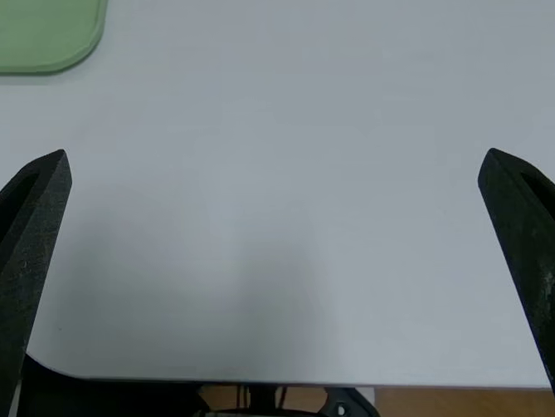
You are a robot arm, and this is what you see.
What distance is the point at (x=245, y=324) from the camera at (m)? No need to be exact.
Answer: Looks like 0.26m.
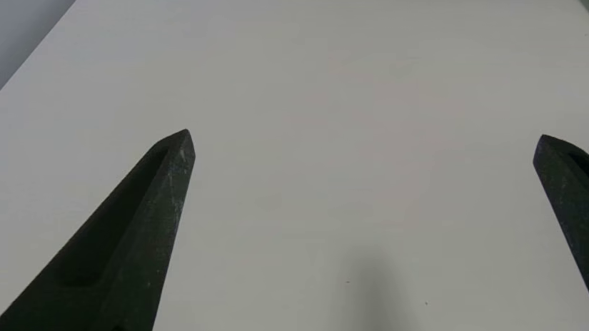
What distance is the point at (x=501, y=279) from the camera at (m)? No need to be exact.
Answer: Looks like 0.19m.
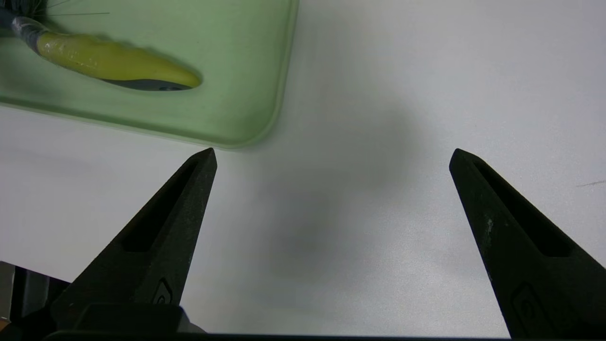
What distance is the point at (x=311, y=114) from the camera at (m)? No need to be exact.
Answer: Looks like 0.21m.
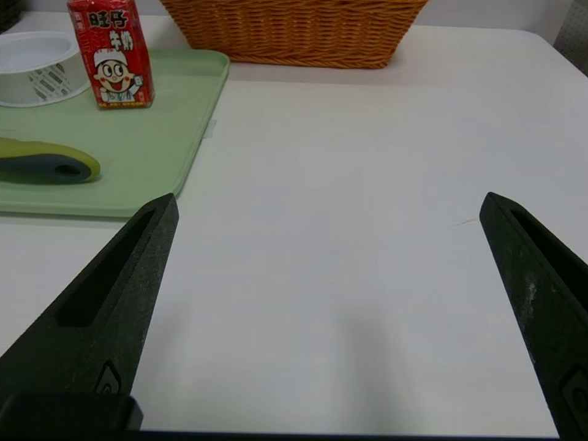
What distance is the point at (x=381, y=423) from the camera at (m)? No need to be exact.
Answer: Looks like 0.17m.
